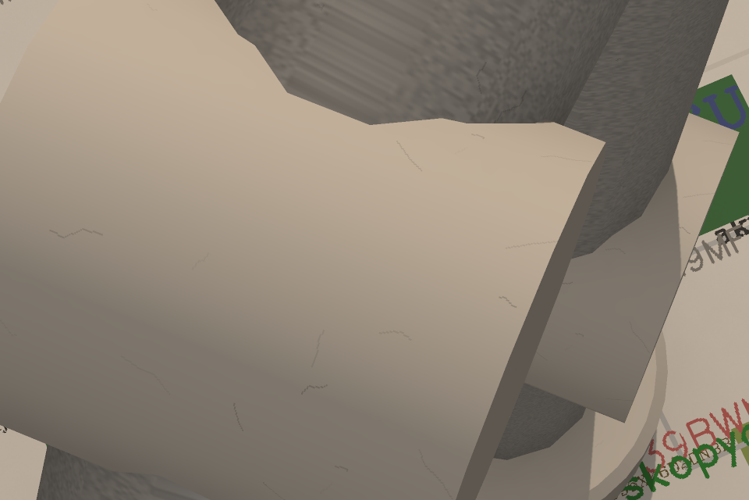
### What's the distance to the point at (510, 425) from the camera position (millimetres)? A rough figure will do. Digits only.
836

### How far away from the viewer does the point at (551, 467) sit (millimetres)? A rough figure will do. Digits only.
881

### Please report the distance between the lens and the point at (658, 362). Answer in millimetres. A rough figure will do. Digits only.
891

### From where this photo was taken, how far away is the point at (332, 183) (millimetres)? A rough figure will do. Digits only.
437

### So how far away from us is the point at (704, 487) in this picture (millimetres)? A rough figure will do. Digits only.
915

